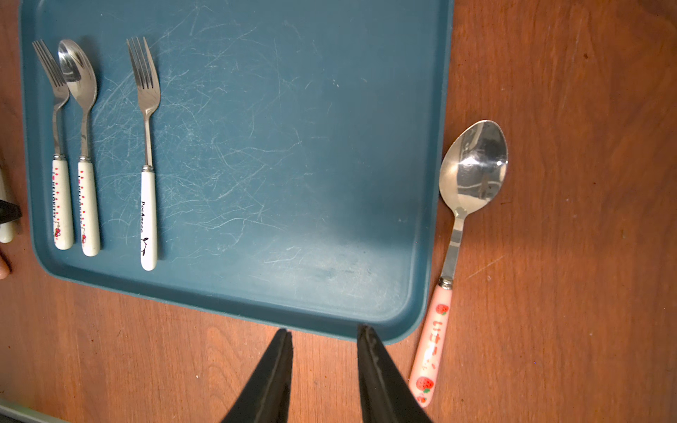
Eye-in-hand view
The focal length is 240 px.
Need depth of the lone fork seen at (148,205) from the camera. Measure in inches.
7.8

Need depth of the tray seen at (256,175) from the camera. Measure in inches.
7.2

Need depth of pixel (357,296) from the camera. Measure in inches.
6.7

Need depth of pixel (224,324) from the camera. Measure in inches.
8.1

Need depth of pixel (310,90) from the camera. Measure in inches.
6.6

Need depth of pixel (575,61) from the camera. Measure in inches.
5.3

